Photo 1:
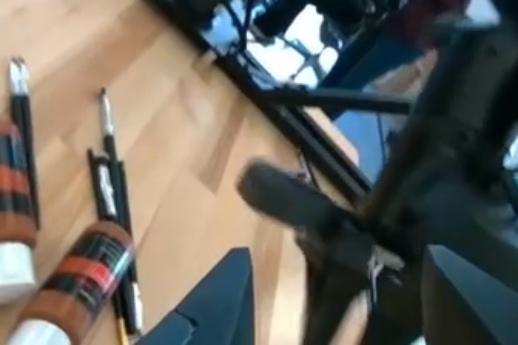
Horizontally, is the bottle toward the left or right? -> left
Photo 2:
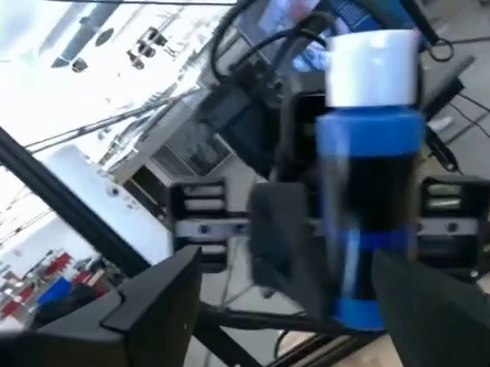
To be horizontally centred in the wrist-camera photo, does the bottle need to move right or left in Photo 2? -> left
